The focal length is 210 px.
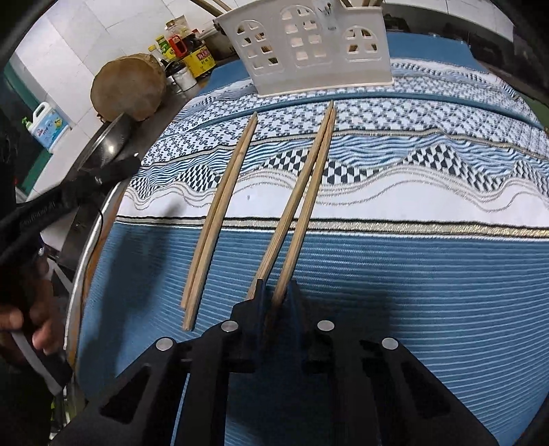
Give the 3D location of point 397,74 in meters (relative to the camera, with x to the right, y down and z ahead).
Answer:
(0.172, -0.221, 0.193)

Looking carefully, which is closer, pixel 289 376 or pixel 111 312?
pixel 289 376

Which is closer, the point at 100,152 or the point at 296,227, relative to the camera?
the point at 296,227

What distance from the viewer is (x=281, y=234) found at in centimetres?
14.4

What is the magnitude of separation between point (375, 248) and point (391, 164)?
74 mm

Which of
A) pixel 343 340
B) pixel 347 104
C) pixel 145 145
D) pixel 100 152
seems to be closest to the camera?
pixel 343 340

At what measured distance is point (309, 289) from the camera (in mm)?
125

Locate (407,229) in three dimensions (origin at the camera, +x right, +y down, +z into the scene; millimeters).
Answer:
(86, -3, 117)

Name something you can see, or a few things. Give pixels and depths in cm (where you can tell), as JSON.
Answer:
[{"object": "white utensil holder", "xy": [309, 51]}, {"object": "patterned mat", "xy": [429, 192], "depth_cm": 11.9}]

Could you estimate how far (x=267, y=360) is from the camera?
4.41 inches

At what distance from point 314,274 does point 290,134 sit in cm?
14.5

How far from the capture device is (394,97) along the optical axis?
17.4cm

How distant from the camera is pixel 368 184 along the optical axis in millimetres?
141

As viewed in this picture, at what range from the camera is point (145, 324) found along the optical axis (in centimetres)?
15.8

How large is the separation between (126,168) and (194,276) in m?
0.103

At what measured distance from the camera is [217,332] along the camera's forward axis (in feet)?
0.243

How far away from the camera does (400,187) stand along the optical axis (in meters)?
0.130

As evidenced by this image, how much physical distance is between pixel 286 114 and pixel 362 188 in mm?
141
